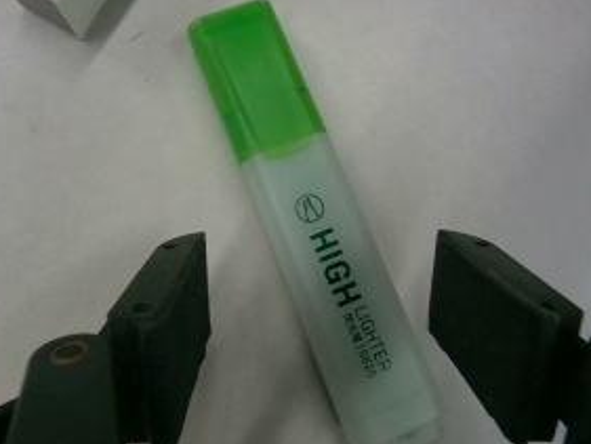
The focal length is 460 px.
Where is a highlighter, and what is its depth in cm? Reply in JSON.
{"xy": [356, 327], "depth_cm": 10.8}
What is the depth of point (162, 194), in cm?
12.3
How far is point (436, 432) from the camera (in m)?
0.109
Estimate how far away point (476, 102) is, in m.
0.136
